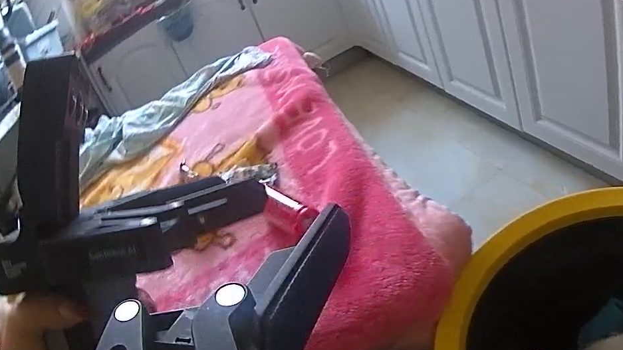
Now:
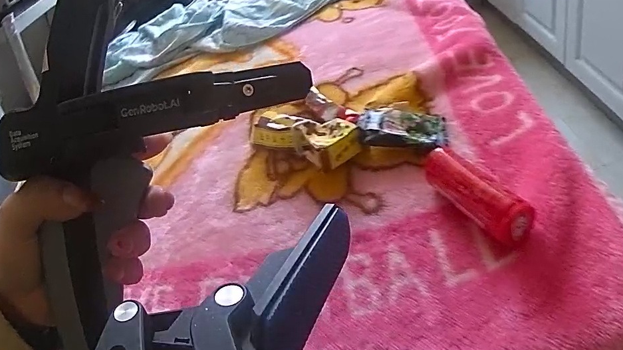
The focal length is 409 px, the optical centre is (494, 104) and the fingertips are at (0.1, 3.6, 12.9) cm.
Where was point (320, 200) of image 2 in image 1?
[197, 248]
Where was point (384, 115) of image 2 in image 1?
[231, 173]
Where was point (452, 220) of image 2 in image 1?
[278, 237]
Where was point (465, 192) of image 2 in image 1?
[285, 215]
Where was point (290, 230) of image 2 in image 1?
[180, 275]
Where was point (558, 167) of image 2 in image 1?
[349, 176]
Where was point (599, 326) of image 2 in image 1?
[376, 291]
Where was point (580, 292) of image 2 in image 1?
[363, 268]
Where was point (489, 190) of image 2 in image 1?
[300, 208]
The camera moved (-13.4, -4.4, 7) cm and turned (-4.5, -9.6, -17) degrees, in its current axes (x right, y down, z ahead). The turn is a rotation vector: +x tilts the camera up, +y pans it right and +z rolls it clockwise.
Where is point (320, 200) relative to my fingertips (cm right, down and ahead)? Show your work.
In image 1: (197, 248)
Lens distortion: too large to triangulate
Estimated depth ≈ 30.5 cm
Right of the camera ≈ -14.1 cm
Down from the camera ≈ 7.8 cm
Offset = (right, down, depth) − fingertips = (-14.1, 7.8, 30.5) − (0.1, 3.6, 12.9) = (-14.2, 4.2, 17.6) cm
Would closing now pinch that exact spot? no
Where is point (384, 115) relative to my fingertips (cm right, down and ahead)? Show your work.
In image 1: (231, 173)
Lens distortion: too large to triangulate
Estimated depth ≈ 36.4 cm
Right of the camera ≈ -10.0 cm
Down from the camera ≈ 1.0 cm
Offset = (right, down, depth) − fingertips = (-10.0, 1.0, 36.4) − (0.1, 3.6, 12.9) = (-10.1, -2.6, 23.5) cm
Would closing now pinch that exact spot? no
